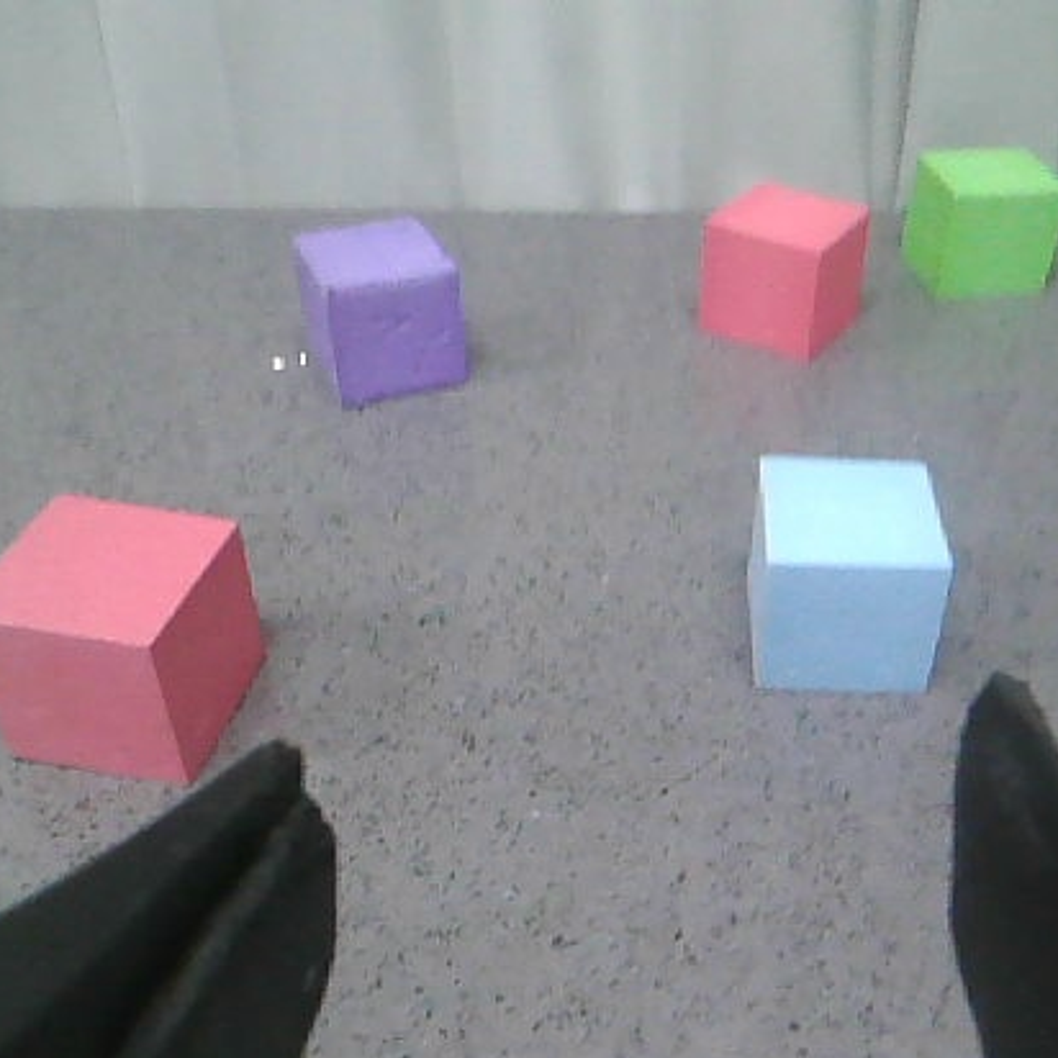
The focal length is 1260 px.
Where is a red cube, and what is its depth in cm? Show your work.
Position in the image: (109, 630)
Endpoints: (87, 770), (129, 503)
Size in the image = √((129 − 87)² + (770 − 503)²) = 270 px
Real size ≈ 8.3 cm
Depth = focal length × real size / size in the image = 1260 × 8.3 / 270 = 38.7 cm
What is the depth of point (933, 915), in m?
0.36
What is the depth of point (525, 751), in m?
0.41
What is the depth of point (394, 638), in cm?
44.6
